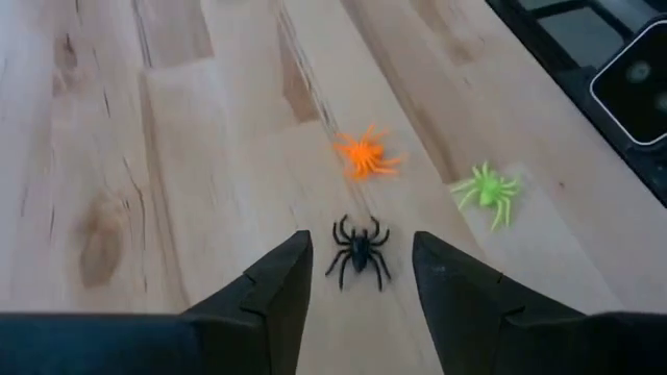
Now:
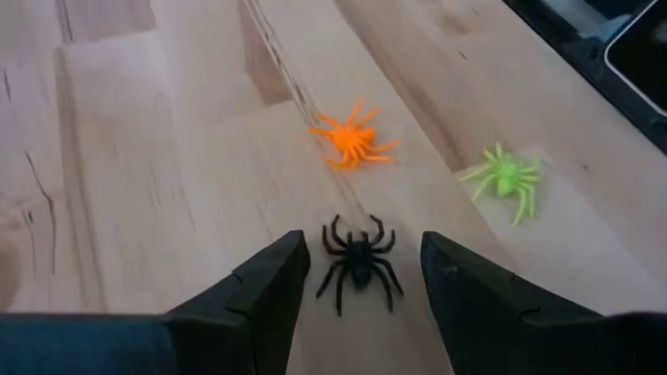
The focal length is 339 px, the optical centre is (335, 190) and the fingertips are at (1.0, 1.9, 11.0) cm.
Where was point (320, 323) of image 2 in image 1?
[328, 296]
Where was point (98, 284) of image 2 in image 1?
[175, 260]
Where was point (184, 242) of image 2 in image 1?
[235, 231]
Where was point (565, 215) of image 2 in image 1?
[535, 223]
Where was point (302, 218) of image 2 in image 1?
[322, 216]
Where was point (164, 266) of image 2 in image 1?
[221, 249]
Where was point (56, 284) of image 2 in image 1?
[146, 258]
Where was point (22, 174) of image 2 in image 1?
[120, 172]
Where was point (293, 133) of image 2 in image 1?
[318, 148]
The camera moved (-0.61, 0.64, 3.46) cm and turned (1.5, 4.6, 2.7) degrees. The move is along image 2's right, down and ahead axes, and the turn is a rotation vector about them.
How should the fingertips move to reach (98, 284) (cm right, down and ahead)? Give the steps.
Same point in image 1: (175, 260)
Lens distortion: small
Corrected for the turn = (175, 260) rotated by (-1.5, -4.6, -2.7) degrees = (143, 281)
Shift in x = 143 - 98 = 45 px
Pixels from centre = 143 - 335 = -192 px
Depth = (focal length · move right - pixels from centre · move ahead) / shift = (339 · (-0.61) - (-192) · 3.46) / 45 = (-206.79 - (-664.32)) / 45 = 457.53 / 45 = 10.2 cm
Right of the camera = (x - centre x) · depth / focal length = (98 - 335) · 10.2 / 339 = -7.1 cm
Down from the camera = (y - centre y) · depth / focal length = (284 - 190) · 10.2 / 339 = 2.8 cm
Offset = (right, down, depth) - fingertips = (-7.1, 2.8, 10.2) - (1.0, 1.9, 11.0) = (-8.1, 0.9, -0.8) cm
Is that point where the fingertips would close? no
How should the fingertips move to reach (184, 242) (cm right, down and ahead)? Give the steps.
Same point in image 1: (235, 231)
Lens distortion: small
Corrected for the turn = (235, 231) rotated by (-1.5, -4.6, -2.7) degrees = (207, 247)
Shift in x = 207 - 184 = 23 px
Pixels from centre = 207 - 335 = -128 px
Depth = (focal length · move right - pixels from centre · move ahead) / shift = (339 · (-0.61) - (-128) · 3.46) / 23 = (-206.79 - (-442.88)) / 23 = 236.09 / 23 = 10.3 cm
Right of the camera = (x - centre x) · depth / focal length = (184 - 335) · 10.3 / 339 = -4.6 cm
Down from the camera = (y - centre y) · depth / focal length = (242 - 190) · 10.3 / 339 = 1.6 cm
Offset = (right, down, depth) - fingertips = (-4.6, 1.6, 10.3) - (1.0, 1.9, 11.0) = (-5.6, -0.3, -0.7) cm
Is that point where the fingertips would close? no
